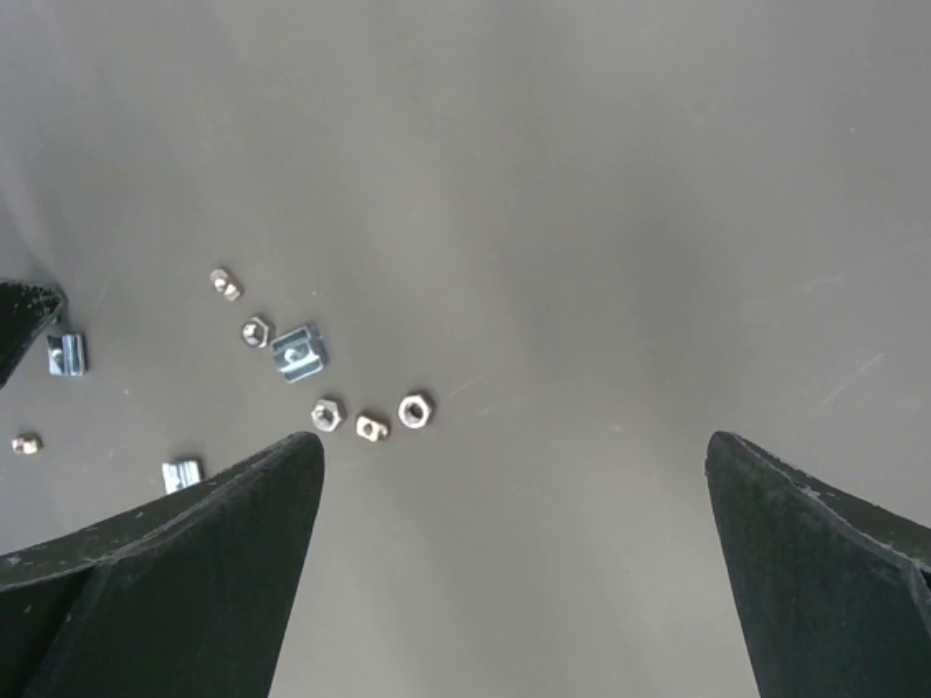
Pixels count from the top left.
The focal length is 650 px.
Would reaching the small nut at column 328, row 414 require the gripper fingertips to move farther than 27 cm in a straight line? Answer yes or no.
Answer: No.
Does shifting the gripper leftward increase its distance from the hex nut at column 258, row 328? Answer yes or no.
Answer: No.
